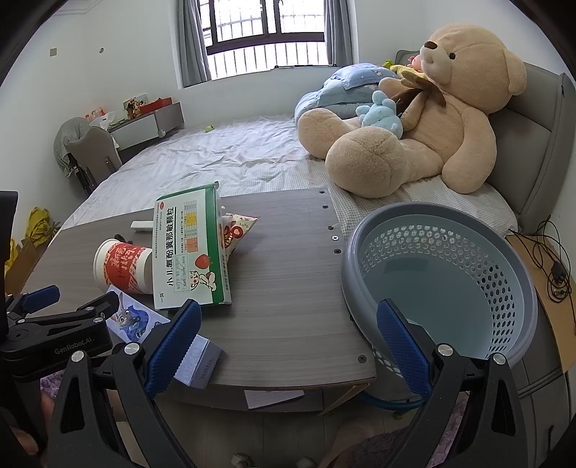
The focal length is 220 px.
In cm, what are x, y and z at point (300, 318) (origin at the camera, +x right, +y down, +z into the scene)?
(1.1, 6.9, 20.5)

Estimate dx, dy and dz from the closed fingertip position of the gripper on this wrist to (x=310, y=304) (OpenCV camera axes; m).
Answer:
(0.020, 0.022, 0.085)

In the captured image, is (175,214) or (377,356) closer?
(377,356)

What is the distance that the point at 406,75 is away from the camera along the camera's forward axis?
547 mm

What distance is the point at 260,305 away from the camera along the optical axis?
21.7cm

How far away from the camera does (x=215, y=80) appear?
1.331m

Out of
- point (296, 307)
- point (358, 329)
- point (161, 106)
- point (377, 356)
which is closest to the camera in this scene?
point (377, 356)

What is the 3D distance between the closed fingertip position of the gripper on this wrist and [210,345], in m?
0.083

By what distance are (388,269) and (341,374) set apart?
23.7 centimetres

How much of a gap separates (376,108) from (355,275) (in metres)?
0.737

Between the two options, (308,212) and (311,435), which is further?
(311,435)

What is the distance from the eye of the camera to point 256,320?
0.205 meters

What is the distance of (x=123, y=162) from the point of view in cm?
128.6

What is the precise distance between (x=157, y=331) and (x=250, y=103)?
1852 millimetres

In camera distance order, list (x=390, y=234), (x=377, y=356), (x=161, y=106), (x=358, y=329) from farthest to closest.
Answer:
(x=161, y=106)
(x=390, y=234)
(x=358, y=329)
(x=377, y=356)

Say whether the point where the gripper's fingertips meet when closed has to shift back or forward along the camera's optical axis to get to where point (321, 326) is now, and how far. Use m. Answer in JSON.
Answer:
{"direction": "forward", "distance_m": 0.067}

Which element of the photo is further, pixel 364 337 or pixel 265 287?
pixel 265 287

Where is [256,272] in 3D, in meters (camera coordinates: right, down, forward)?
(-0.037, 0.030, 0.252)

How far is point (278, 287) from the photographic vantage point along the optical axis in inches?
9.21

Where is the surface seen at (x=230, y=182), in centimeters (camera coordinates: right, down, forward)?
(-18.2, -19.8, 65.6)

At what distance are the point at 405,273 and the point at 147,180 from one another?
38.14 inches

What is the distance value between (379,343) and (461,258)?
257 millimetres

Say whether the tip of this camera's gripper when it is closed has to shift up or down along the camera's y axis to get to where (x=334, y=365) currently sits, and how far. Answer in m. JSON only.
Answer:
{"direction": "down", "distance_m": 0.065}

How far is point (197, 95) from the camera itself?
1395 millimetres

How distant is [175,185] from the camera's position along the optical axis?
69.2 centimetres

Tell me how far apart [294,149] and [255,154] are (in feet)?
0.532

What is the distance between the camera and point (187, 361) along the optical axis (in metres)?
0.142
